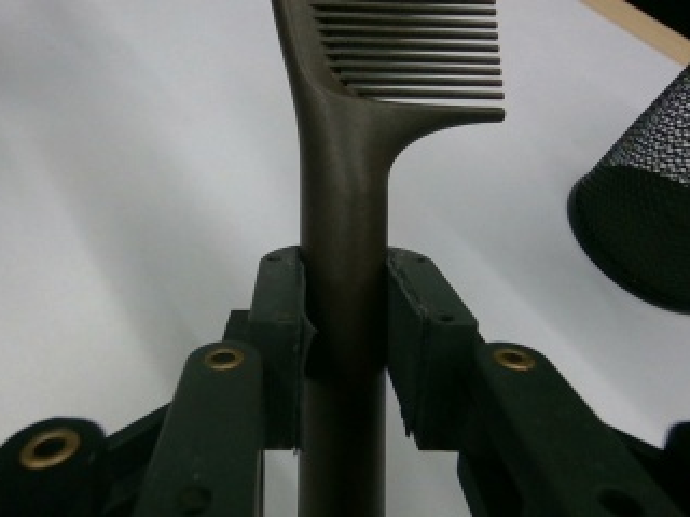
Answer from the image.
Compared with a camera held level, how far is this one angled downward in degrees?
~54 degrees.
